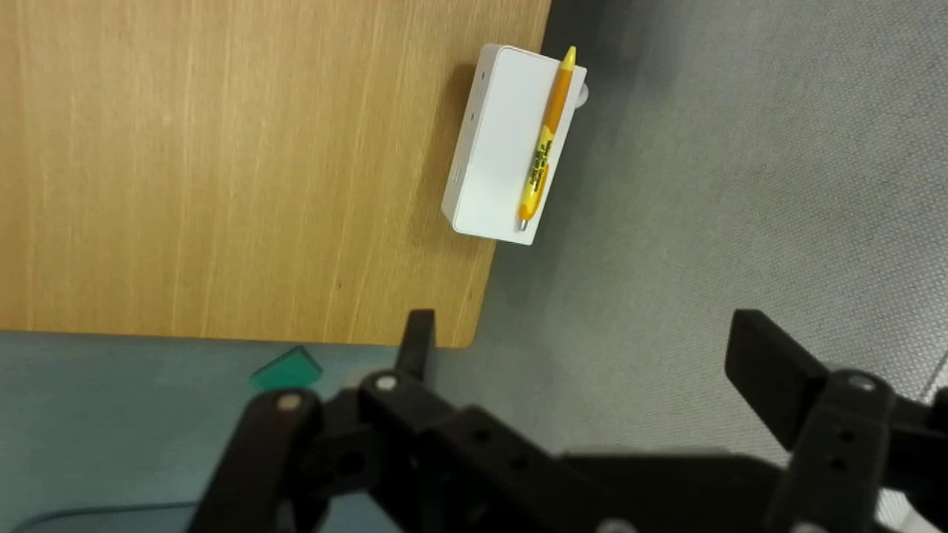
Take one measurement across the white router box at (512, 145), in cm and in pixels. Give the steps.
Real size ≈ 13.5 cm
Edges: (488, 238), (537, 54)
Size in pixels = √((537 − 488)² + (238 − 54)²) = 190 px
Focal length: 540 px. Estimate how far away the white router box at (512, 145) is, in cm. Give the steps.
Depth = focal length × real size / size in pixels = 540 × 13.5 / 190 = 38.4 cm
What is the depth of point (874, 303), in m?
0.290
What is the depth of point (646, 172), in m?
0.455
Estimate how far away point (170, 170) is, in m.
0.421
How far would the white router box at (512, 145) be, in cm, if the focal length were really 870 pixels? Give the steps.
Depth = focal length × real size / size in pixels = 870 × 13.5 / 190 = 61.8 cm
